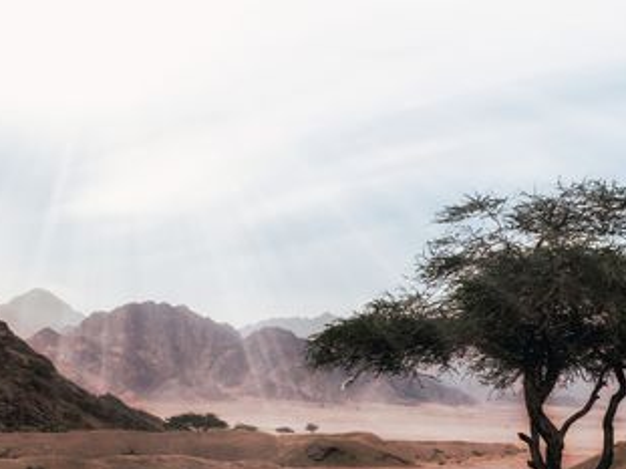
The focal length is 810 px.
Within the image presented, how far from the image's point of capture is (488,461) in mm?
45596

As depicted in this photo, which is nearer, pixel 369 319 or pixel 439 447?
pixel 369 319

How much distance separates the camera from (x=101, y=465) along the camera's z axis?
32.0 m

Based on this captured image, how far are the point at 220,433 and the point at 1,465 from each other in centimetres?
1835

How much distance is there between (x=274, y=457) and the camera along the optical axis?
136 feet

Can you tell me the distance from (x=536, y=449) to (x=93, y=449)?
32.9 m

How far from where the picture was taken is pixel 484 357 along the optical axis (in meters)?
18.6

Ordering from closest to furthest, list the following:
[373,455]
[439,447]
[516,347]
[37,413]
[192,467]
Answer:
[516,347] < [192,467] < [373,455] < [439,447] < [37,413]

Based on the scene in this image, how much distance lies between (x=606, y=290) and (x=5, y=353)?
65495 mm

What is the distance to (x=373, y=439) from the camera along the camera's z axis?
1825 inches

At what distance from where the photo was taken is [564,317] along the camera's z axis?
683 inches

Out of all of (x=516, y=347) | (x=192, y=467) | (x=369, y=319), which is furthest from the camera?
(x=192, y=467)

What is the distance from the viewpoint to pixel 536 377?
60.0 ft

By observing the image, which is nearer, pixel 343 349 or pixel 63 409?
pixel 343 349

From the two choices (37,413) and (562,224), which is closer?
(562,224)

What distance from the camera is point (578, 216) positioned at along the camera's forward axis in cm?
1874

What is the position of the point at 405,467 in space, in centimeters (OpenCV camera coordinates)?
(472, 1187, 4067)

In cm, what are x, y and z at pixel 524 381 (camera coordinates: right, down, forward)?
(491, 341, 1856)

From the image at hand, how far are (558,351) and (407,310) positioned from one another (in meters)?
5.46

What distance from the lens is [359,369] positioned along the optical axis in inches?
968

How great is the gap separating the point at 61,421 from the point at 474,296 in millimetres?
55899

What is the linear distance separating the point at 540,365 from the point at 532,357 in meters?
0.32

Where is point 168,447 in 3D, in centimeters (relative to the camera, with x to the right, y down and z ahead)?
(-826, 1222, 4622)
